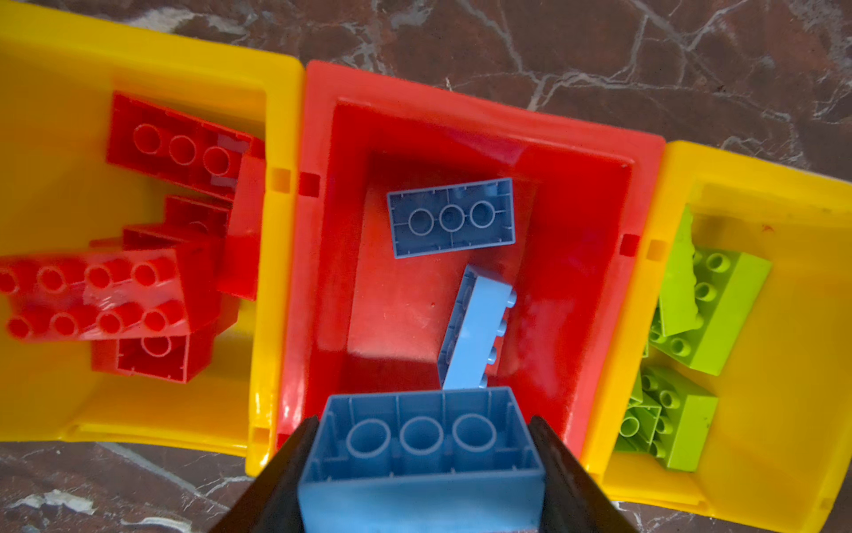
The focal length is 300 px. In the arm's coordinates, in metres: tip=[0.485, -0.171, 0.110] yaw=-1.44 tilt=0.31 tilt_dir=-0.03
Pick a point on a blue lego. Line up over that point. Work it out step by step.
Blue lego: pixel (421, 461)
Where the gripper would land: (421, 438)
Gap right in the image ≈ -0.002 m
Gap up in the image ≈ 0.010 m, ignoring height (the point only appears below the landing spot because of the viewpoint)
Image right, in the arm's axes = (cos(yaw), sin(yaw)) = (cos(-1.44), sin(-1.44)) = (0.130, -0.991)
Image up, in the arm's axes = (-sin(yaw), cos(yaw)) = (0.991, 0.130)
Move = gap right · image right + gap up · image up = -0.002 · (0.130, -0.991) + 0.010 · (0.991, 0.130) = (0.010, 0.003) m
Target = tip + move = (0.485, -0.171) + (0.010, 0.003) = (0.495, -0.168) m
Distance to move = √(0.010² + 0.003²) = 0.010 m
Lined up to begin with (within 0.02 m)? 0.010 < 0.02, so yes
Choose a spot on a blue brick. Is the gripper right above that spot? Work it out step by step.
Blue brick: pixel (486, 295)
Where the gripper would land: (421, 438)
Gap right in the image ≈ 0.036 m
Gap up in the image ≈ 0.028 m
Image right, in the arm's axes = (cos(yaw), sin(yaw)) = (cos(-1.44), sin(-1.44)) = (0.130, -0.991)
Image up, in the arm's axes = (-sin(yaw), cos(yaw)) = (0.991, 0.130)
Move = gap right · image right + gap up · image up = 0.036 · (0.130, -0.991) + 0.028 · (0.991, 0.130) = (0.032, -0.032) m
Target = tip + move = (0.485, -0.171) + (0.032, -0.032) = (0.517, -0.203) m
Distance to move = √(0.032² + (-0.032)²) = 0.045 m
Lined up (within 0.02 m)? 0.045 ≥ 0.02, so no
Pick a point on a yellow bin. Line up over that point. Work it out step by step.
Yellow bin: pixel (69, 58)
Where the gripper would land: (421, 438)
Gap right in the image ≈ -0.108 m
Gap up in the image ≈ 0.111 m
Image right, in the arm's axes = (cos(yaw), sin(yaw)) = (cos(-1.44), sin(-1.44)) = (0.130, -0.991)
Image up, in the arm's axes = (-sin(yaw), cos(yaw)) = (0.991, 0.130)
Move = gap right · image right + gap up · image up = -0.108 · (0.130, -0.991) + 0.111 · (0.991, 0.130) = (0.096, 0.121) m
Target = tip + move = (0.485, -0.171) + (0.096, 0.121) = (0.581, -0.050) m
Distance to move = √(0.096² + 0.121²) = 0.154 m
Lined up to begin with (within 0.02 m)? 0.154 ≥ 0.02, so no
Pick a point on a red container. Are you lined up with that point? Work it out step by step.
Red container: pixel (601, 160)
Where the gripper would land: (421, 438)
Gap right in the image ≈ 0.063 m
Gap up in the image ≈ 0.082 m
Image right, in the arm's axes = (cos(yaw), sin(yaw)) = (cos(-1.44), sin(-1.44)) = (0.130, -0.991)
Image up, in the arm's axes = (-sin(yaw), cos(yaw)) = (0.991, 0.130)
Move = gap right · image right + gap up · image up = 0.063 · (0.130, -0.991) + 0.082 · (0.991, 0.130) = (0.089, -0.052) m
Target = tip + move = (0.485, -0.171) + (0.089, -0.052) = (0.574, -0.223) m
Distance to move = √(0.089² + (-0.052)²) = 0.103 m
Lined up (within 0.02 m)? 0.103 ≥ 0.02, so no
